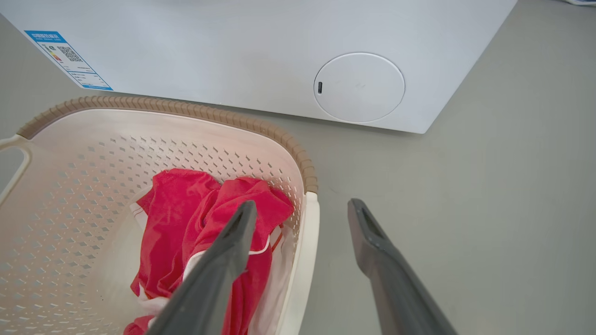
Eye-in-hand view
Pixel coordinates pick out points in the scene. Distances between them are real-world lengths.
1. Find the distance between the point at (117,224) and the point at (88,189).
I get 0.061m.
2. I want to know how far the point at (117,224) is from the camera.
About 0.292m.
3. Can you tell how far the point at (88,189) is from the camera?
0.253m, roughly.
